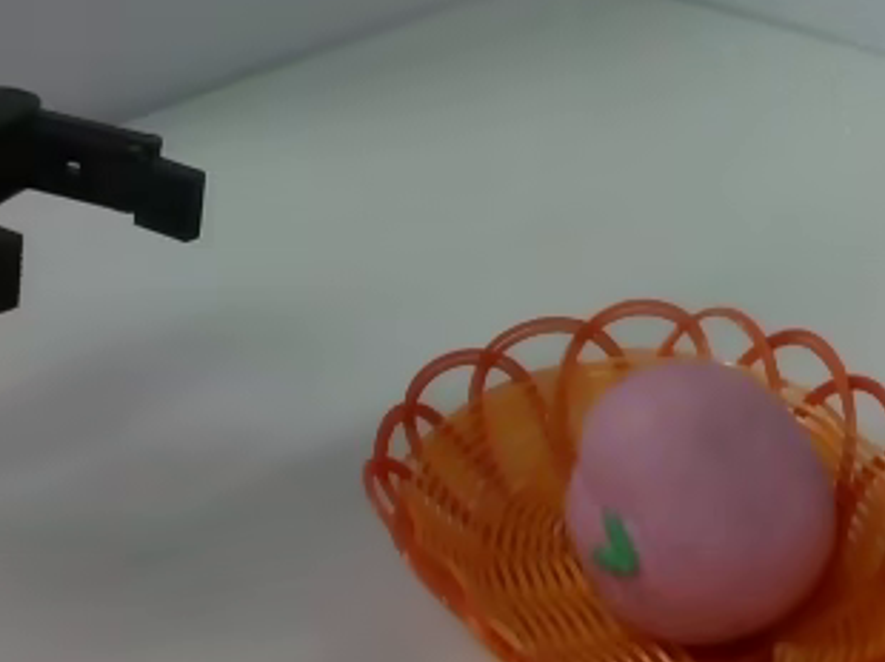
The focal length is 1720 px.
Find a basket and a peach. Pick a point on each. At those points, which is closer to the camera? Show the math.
Basket: pixel (455, 503), depth ~ 46.7 cm
Peach: pixel (700, 492), depth ~ 39.0 cm
Comparison: 39.0 < 46.7
Closer: peach
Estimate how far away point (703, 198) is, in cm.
65.8
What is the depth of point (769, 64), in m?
0.782
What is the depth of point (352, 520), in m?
0.499
